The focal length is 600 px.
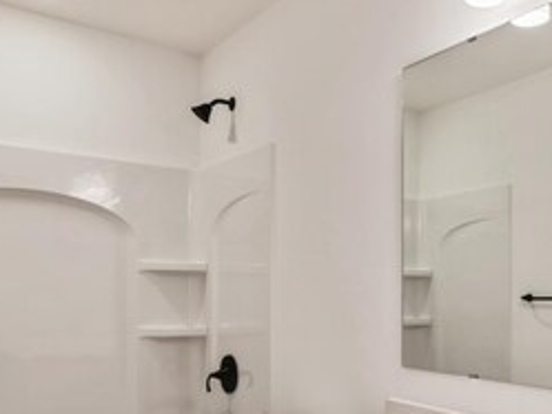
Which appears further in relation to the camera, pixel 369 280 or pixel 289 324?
pixel 289 324

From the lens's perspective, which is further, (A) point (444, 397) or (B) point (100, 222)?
(B) point (100, 222)

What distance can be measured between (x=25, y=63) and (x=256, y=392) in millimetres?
1856

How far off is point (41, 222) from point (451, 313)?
2.21 meters

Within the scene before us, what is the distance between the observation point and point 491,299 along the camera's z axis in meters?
1.54

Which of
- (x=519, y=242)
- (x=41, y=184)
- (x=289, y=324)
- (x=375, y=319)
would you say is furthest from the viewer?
(x=41, y=184)

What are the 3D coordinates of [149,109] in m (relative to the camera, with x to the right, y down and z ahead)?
(-0.60, -0.48, 3.50)

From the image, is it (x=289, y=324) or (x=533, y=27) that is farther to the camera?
(x=289, y=324)

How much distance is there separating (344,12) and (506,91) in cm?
94

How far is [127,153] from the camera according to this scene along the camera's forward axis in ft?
11.2

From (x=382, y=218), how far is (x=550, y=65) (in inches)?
30.4

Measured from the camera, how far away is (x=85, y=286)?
128 inches

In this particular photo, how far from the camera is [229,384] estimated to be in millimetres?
2966

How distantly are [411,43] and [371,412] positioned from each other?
123cm

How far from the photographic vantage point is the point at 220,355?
314 cm

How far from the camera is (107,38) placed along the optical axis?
11.3ft

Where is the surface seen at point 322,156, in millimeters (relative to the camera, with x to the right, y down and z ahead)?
(200, -191, 2393)

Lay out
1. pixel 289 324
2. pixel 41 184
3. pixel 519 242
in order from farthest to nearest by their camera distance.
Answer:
pixel 41 184 → pixel 289 324 → pixel 519 242

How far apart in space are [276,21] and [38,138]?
1261mm

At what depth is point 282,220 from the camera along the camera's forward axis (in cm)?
266

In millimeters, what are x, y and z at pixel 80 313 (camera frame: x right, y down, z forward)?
(-905, 542, 3224)

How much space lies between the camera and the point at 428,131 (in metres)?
1.84

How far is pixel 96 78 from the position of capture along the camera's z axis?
3.38 meters
